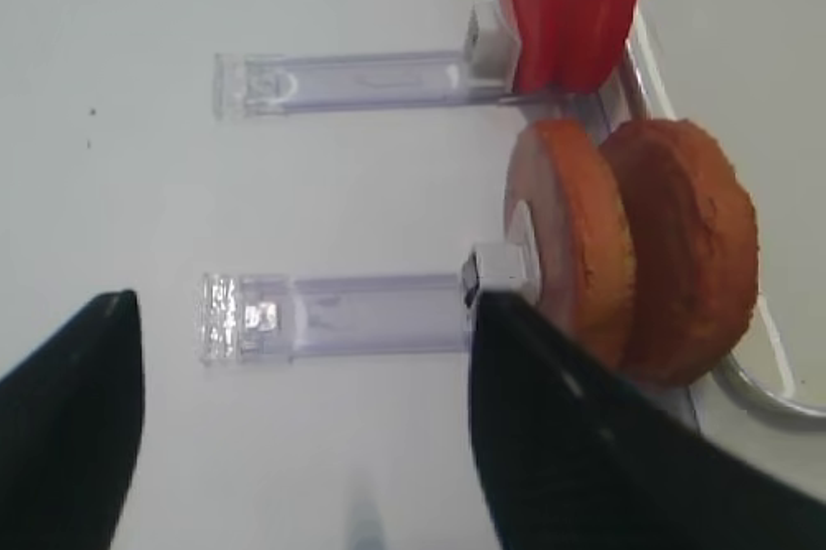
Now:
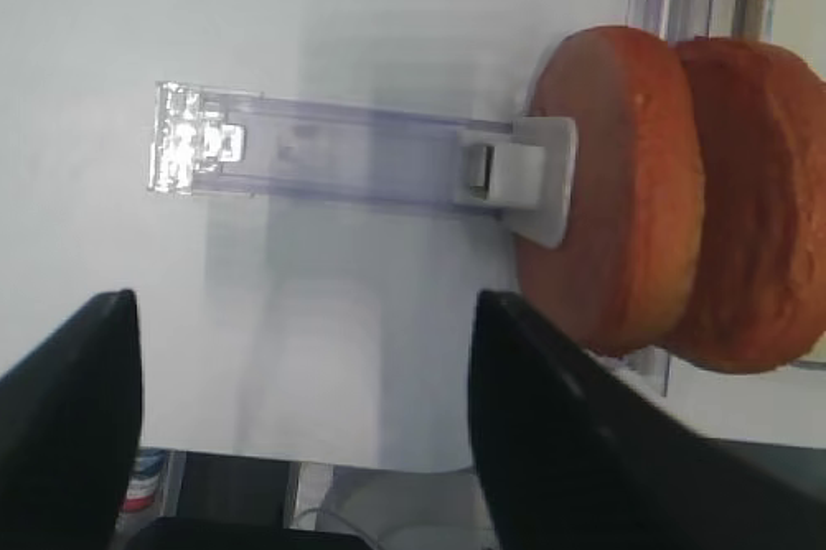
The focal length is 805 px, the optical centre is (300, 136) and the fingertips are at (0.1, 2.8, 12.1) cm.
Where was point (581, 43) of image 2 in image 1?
[521, 142]
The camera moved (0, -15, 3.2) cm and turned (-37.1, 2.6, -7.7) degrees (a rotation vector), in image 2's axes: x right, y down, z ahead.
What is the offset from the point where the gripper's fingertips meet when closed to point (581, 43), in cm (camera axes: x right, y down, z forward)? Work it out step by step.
Same point in image 1: (521, 142)
Lens distortion: small
Corrected for the turn = (521, 142) rotated by (37.1, -2.6, 7.7) degrees = (564, -418)
Shift in y = -418 − 43 = -461 px
Pixels from centre = -418 − 136 = -554 px
Depth = (focal length × move down − pixels from centre × move ahead) / shift = (805 × (-15) − (-554) × 3.2) / (-461) = (-12075 − (-1772.8)) / (-461) = -10302.2 / (-461) = 22.3 cm
Right of the camera = (x − centre x) × depth / focal length = (581 − 300) × 22.3 / 805 = 7.8 cm
Down from the camera = (y − centre y) × depth / focal length = (43 − 136) × 22.3 / 805 = -2.6 cm
From the fingertips = (right, down, depth) − fingertips = (7.8, -2.6, 22.3) − (0.1, 2.8, 12.1) = (7.7, -5.4, 10.2) cm
Between the fingers? no
